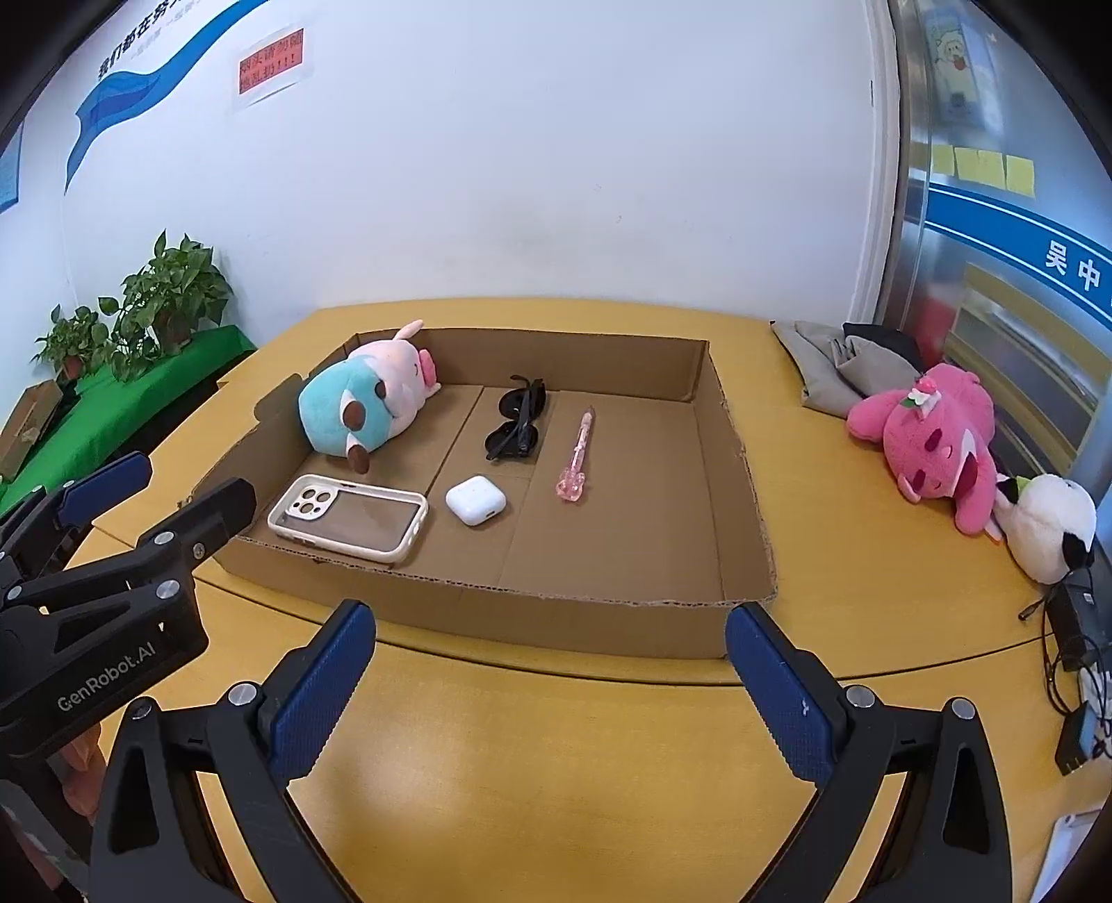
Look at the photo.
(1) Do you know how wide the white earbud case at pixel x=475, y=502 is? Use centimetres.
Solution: The white earbud case at pixel x=475, y=502 measures 4.4 cm across.
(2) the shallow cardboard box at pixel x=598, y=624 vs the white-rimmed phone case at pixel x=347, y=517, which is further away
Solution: In terms of distance to the camera, between the shallow cardboard box at pixel x=598, y=624 and the white-rimmed phone case at pixel x=347, y=517 the larger belongs to the white-rimmed phone case.
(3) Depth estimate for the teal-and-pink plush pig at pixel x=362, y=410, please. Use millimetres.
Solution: Measured from the camera, the teal-and-pink plush pig at pixel x=362, y=410 is 362 mm away.
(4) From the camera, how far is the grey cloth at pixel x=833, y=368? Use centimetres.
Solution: From the viewpoint of this photo, the grey cloth at pixel x=833, y=368 is 56.2 cm away.
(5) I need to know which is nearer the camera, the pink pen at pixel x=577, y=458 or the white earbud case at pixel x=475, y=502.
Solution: Between the pink pen at pixel x=577, y=458 and the white earbud case at pixel x=475, y=502, the one closer to the camera is the white earbud case.
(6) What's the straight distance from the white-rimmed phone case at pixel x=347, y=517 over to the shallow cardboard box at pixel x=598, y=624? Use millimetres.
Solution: The real-world distance between the white-rimmed phone case at pixel x=347, y=517 and the shallow cardboard box at pixel x=598, y=624 is approximately 250 mm.
